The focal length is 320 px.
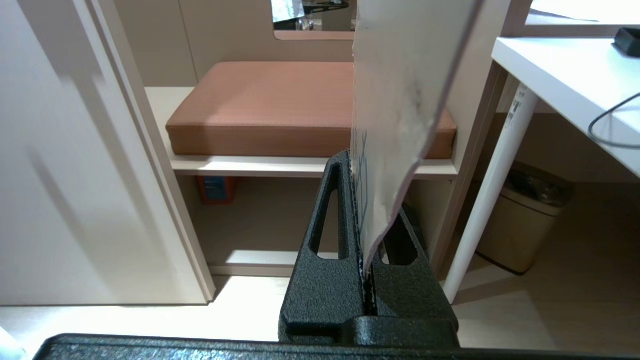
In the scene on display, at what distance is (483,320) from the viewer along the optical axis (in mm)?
905

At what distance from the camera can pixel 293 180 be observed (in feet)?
4.111

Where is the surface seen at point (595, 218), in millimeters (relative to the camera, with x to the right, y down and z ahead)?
(1033, 143, 1204)

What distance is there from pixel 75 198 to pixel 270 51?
2.290 feet

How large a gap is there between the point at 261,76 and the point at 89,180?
525 mm

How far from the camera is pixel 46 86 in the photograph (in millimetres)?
539

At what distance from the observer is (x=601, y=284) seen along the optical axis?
3.293 ft

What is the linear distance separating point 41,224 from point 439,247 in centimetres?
99.1

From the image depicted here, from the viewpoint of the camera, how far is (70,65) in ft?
1.700

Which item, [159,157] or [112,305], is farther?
[112,305]

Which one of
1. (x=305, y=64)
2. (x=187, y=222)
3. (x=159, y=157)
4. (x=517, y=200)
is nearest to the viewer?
(x=159, y=157)

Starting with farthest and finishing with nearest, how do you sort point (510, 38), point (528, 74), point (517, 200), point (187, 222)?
point (517, 200) > point (187, 222) > point (510, 38) > point (528, 74)

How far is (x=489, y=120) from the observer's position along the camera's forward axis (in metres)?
0.657

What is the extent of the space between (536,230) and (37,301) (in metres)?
1.452

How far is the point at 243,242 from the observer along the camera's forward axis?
3.440ft

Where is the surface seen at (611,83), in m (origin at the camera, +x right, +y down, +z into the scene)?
(0.357, -0.120, 0.393)

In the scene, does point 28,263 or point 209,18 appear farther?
point 209,18

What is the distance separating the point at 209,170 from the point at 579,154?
1.428 m

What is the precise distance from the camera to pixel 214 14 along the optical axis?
100.0 cm

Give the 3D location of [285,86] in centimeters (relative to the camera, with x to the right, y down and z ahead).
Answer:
(-10.0, -26.6, 90.5)

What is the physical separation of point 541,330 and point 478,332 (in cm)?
18.1

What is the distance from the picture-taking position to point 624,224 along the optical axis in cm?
118.2
